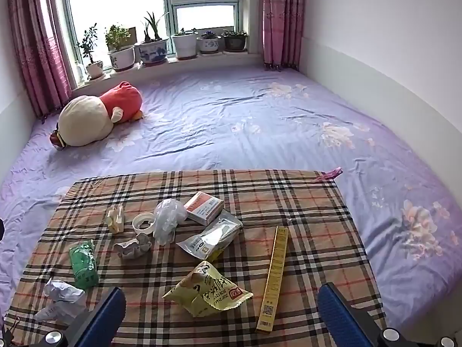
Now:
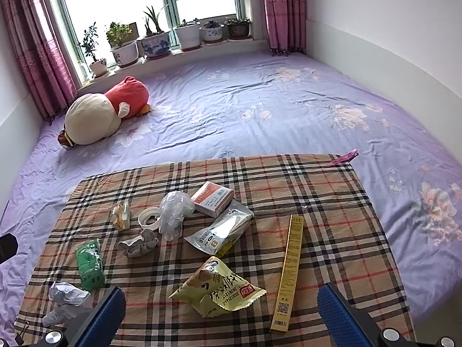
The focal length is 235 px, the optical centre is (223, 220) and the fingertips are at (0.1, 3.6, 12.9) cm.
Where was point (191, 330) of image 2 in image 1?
[181, 329]
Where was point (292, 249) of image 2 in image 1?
[277, 257]
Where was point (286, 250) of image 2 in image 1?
[272, 258]
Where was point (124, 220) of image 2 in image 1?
[119, 223]
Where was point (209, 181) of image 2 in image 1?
[201, 191]
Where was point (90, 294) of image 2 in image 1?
[84, 292]
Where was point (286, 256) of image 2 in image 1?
[271, 264]
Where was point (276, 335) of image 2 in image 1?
[261, 335]
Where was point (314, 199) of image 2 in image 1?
[299, 212]
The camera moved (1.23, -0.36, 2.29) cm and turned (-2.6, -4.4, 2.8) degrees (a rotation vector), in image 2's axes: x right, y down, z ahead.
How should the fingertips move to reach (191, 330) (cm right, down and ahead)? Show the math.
In image 1: (181, 329)
Lens distortion: large, but it has little effect on this depth
Without the rotation = (181, 329) rotated by (2.6, 4.4, -2.8) degrees = (205, 317)
Parallax in x = 205 - 191 = 14 px
Pixels from centre = 205 - 223 = -18 px
Depth = (focal length * move right - pixels from centre * move ahead) / parallax = (235 * 1.23 - (-18) * 2.29) / 14 = (289.05 - (-41.22)) / 14 = 330.27 / 14 = 23.6 cm
Right of the camera ≈ -3.6 cm
Down from the camera ≈ 12.1 cm
From the fingertips = (right, down, depth) - fingertips = (-3.6, 12.1, 23.6) - (0.1, 3.6, 12.9) = (-3.7, 8.5, 10.7) cm
Would closing now pinch that exact spot? no
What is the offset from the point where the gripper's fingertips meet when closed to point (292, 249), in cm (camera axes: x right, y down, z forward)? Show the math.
In image 1: (277, 257)
Lens distortion: small
Without the rotation = (277, 257) rotated by (2.6, 4.4, -2.8) degrees = (298, 244)
Parallax in x = 298 - 292 = 6 px, too small to triangulate
Depth by eye ≈ 27.3 cm
Right of the camera ≈ 8.2 cm
Down from the camera ≈ 3.4 cm
From the fingertips = (right, down, depth) - fingertips = (8.2, 3.4, 27.3) - (0.1, 3.6, 12.9) = (8.1, -0.2, 14.4) cm
Would closing now pinch that exact spot? no
